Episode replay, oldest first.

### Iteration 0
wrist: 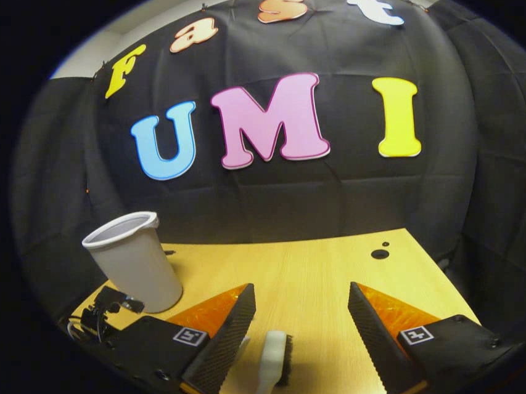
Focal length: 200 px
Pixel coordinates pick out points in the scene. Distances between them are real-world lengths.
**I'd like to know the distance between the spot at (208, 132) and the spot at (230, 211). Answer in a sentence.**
distance from the spot at (208, 132) to the spot at (230, 211) is roughly 32.3 centimeters


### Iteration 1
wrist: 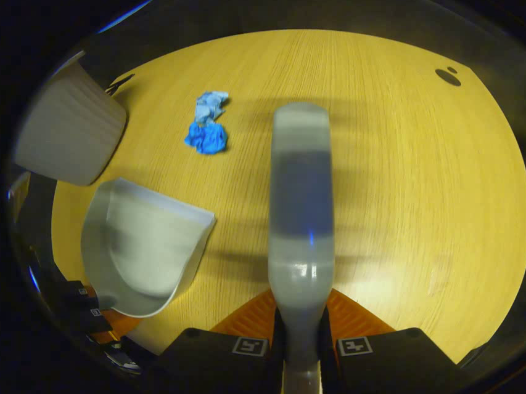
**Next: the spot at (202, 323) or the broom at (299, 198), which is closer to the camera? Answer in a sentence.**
In the comparison between the spot at (202, 323) and the broom at (299, 198), the closer to the camera is the broom at (299, 198).

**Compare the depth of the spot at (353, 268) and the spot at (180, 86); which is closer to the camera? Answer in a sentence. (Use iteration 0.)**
Measured from the camera, the closer of the spot at (353, 268) and the spot at (180, 86) is the spot at (353, 268).

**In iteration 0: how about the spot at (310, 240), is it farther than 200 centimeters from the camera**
No


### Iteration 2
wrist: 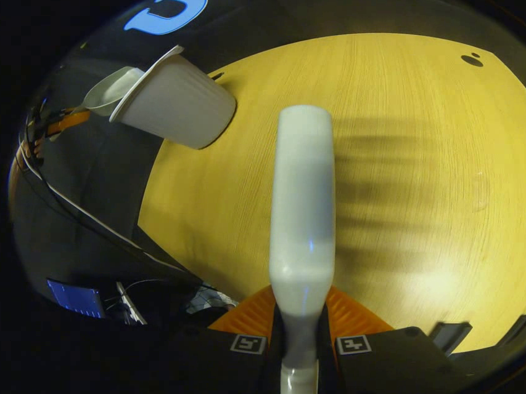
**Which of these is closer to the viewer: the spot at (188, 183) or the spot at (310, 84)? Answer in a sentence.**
In this photo, of the spot at (188, 183) and the spot at (310, 84), the one closer to the camera is the spot at (310, 84).

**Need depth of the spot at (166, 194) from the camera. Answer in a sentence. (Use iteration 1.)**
The spot at (166, 194) sits 23.0 centimeters from the camera.


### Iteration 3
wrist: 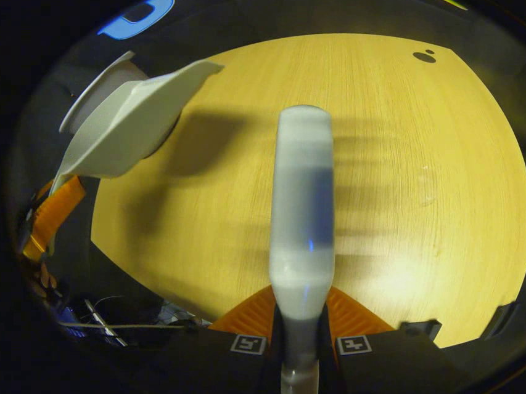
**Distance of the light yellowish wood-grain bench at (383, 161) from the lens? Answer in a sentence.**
Relative to the camera, the light yellowish wood-grain bench at (383, 161) sits at a depth of 19.0 centimeters.

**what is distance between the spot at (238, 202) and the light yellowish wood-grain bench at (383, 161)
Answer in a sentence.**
The segment joining the spot at (238, 202) and the light yellowish wood-grain bench at (383, 161) has a length of 18.4 centimeters.


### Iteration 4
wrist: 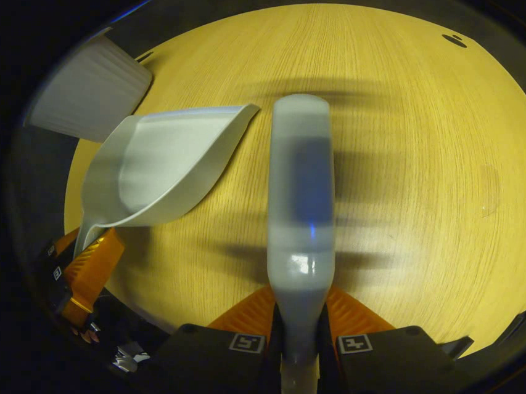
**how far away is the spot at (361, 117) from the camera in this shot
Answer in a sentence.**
The spot at (361, 117) has a depth from the camera of 13.1 centimeters.

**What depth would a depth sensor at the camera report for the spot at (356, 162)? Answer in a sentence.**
The distance between the lens and the spot at (356, 162) is 13.0 centimeters.

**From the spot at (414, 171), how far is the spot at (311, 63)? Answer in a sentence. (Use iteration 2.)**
The spot at (414, 171) and the spot at (311, 63) are 29.4 centimeters apart.

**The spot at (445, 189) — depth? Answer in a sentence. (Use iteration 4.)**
Measured from the camera, the spot at (445, 189) is 10.7 centimeters away.

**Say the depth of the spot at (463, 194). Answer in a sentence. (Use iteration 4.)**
Looking through the camera, the spot at (463, 194) is about 10.0 centimeters away.

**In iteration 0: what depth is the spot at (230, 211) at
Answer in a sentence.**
The distance from the camera to the spot at (230, 211) is 70.7 centimeters.

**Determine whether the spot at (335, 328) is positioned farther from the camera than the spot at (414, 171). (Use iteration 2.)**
No

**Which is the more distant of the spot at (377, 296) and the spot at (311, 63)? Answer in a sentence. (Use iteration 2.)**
Measured from the camera, the farther of the spot at (377, 296) and the spot at (311, 63) is the spot at (311, 63).

